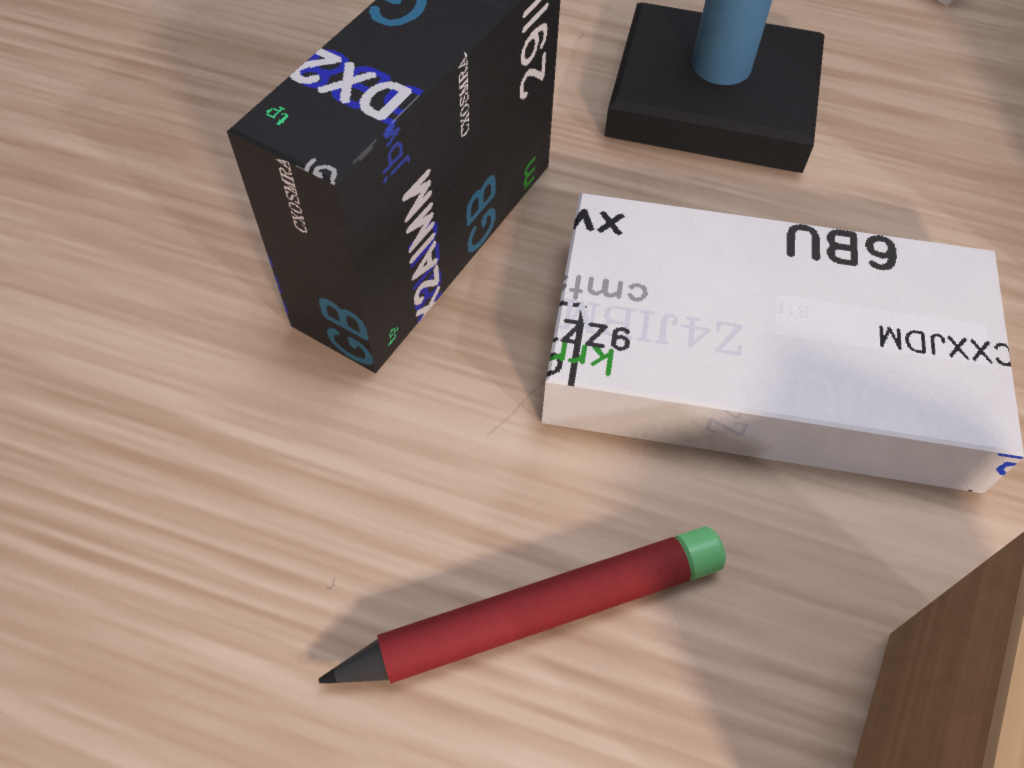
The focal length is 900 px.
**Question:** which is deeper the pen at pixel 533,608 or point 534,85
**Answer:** Point 534,85

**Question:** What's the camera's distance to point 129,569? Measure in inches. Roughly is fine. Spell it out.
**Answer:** Eight inches

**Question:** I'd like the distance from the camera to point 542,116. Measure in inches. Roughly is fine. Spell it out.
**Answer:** Ten inches

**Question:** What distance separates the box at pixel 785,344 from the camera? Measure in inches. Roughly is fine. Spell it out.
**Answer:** Eight inches

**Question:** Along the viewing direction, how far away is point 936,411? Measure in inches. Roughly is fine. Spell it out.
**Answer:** Eight inches

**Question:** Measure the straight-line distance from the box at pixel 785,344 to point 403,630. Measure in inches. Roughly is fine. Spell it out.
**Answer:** Four inches

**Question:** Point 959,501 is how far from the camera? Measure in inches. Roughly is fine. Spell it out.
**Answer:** Nine inches

